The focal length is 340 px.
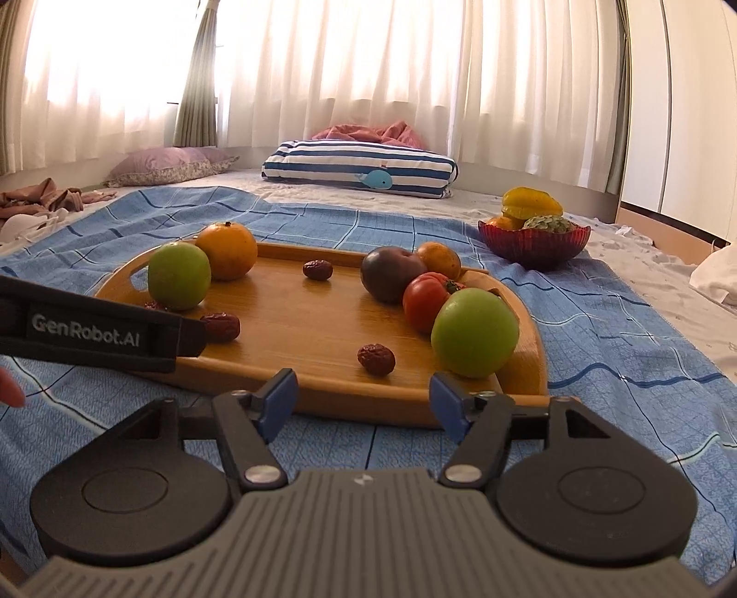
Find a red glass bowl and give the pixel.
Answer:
(534,243)

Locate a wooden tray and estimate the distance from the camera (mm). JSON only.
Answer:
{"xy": [322, 322], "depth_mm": 283}

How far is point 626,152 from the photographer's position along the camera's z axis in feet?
3.99

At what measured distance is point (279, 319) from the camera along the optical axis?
0.28 metres

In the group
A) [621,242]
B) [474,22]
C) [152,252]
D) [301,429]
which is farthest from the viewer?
[474,22]

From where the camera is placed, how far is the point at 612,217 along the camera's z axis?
1.50m

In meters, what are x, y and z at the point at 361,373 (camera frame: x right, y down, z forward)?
(-0.001, 0.054, 0.226)

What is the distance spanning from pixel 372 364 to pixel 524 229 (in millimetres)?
416

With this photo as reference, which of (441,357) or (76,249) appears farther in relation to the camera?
(76,249)

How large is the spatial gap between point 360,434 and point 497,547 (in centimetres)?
15.2

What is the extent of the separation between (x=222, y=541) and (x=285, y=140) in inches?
73.59

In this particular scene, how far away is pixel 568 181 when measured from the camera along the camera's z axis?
1.50 meters

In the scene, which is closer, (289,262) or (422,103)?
(289,262)

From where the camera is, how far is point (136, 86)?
1.13m

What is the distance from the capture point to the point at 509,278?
1.428 ft

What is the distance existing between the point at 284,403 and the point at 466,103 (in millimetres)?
1760

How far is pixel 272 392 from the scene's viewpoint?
0.10m

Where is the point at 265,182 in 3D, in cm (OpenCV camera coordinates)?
(-38.1, -42.8, 125.3)

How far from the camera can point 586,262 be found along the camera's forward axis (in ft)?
1.82
